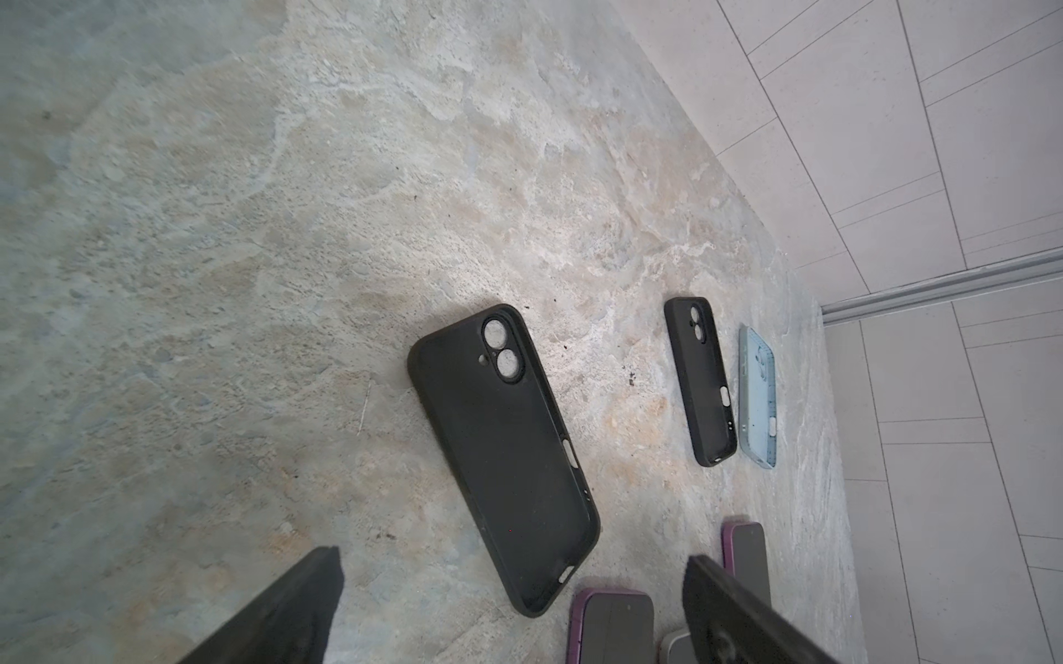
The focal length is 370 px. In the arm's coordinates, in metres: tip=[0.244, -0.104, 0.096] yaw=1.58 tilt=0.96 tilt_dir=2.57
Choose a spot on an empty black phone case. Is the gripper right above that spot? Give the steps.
Empty black phone case: pixel (499, 455)
Where the gripper would land: (378, 530)
Gap right in the image ~ 0.063 m
Gap up in the image ~ 0.030 m
Image right, in the arm's axes = (cos(yaw), sin(yaw)) = (cos(1.58), sin(1.58)) = (-0.009, 1.000)
Image up, in the arm's axes = (-sin(yaw), cos(yaw)) = (-1.000, -0.009)
Move = gap right * image right + gap up * image up = 0.063 * (-0.009, 1.000) + 0.030 * (-1.000, -0.009) = (-0.031, 0.063) m
Goal = tip + move = (0.244, -0.104) + (-0.031, 0.063) = (0.213, -0.041) m
Length of the move = sqrt((-0.031)**2 + 0.063**2) = 0.070 m
Lined up (within 0.02 m)? 0.070 >= 0.02, so no
